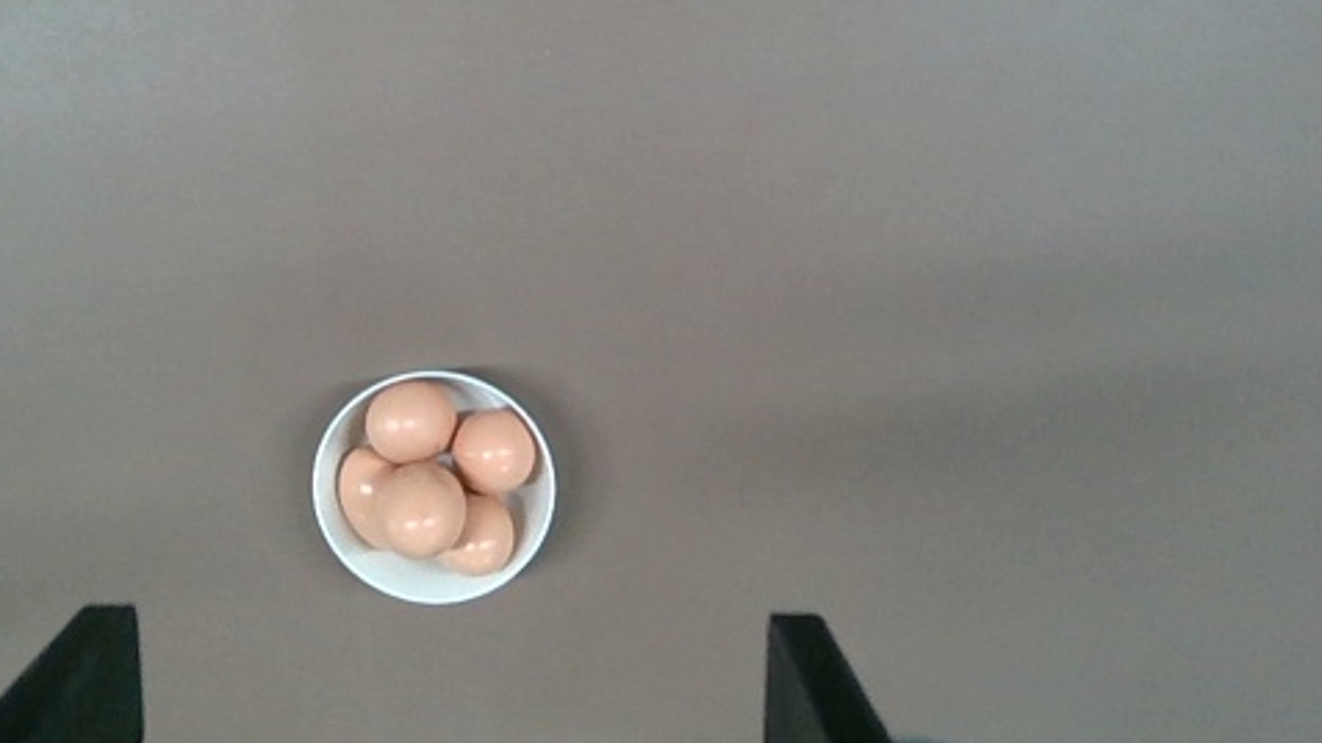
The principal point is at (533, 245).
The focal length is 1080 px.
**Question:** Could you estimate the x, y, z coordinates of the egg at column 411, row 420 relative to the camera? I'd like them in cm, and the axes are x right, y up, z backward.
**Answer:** (-5.8, -8.3, -51.2)

